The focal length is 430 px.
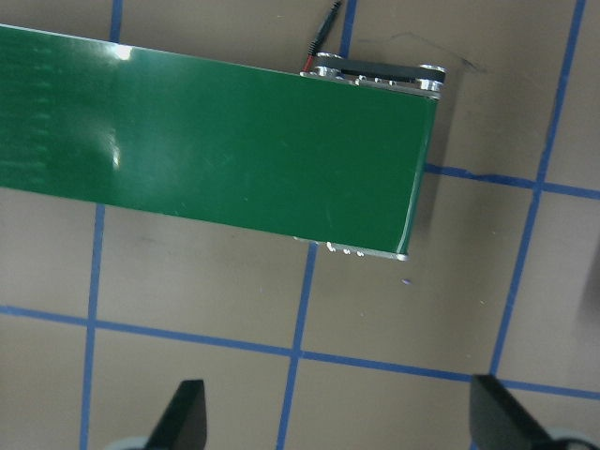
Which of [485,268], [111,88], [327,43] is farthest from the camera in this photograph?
[485,268]

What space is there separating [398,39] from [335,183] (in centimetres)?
17.4

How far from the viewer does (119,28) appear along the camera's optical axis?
17.73 inches

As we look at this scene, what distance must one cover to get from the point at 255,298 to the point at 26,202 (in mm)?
278

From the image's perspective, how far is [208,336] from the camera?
0.512m

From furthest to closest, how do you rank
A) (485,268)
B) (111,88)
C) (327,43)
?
(485,268)
(327,43)
(111,88)

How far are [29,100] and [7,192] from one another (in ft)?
0.449

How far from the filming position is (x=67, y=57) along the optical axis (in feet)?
1.294

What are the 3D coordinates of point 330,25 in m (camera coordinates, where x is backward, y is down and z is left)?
(-0.447, -0.205, -0.027)

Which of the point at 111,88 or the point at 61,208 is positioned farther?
the point at 61,208

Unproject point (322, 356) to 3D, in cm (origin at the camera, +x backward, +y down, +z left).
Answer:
(-51.6, 15.7, -2.2)

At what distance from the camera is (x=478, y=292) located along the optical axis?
19.72 inches

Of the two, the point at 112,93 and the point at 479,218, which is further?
the point at 479,218

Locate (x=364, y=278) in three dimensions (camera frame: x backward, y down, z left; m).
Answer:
(-0.498, 0.063, -0.069)

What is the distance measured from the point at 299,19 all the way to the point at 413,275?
0.999 feet

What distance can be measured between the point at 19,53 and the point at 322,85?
279mm

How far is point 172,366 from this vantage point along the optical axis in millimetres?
519

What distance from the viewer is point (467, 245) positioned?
1.610 ft

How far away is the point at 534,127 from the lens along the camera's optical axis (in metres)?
0.467

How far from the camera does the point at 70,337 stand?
0.514 meters

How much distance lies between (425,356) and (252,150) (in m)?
0.317

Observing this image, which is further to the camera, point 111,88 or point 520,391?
point 520,391

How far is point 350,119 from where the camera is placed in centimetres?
40.0
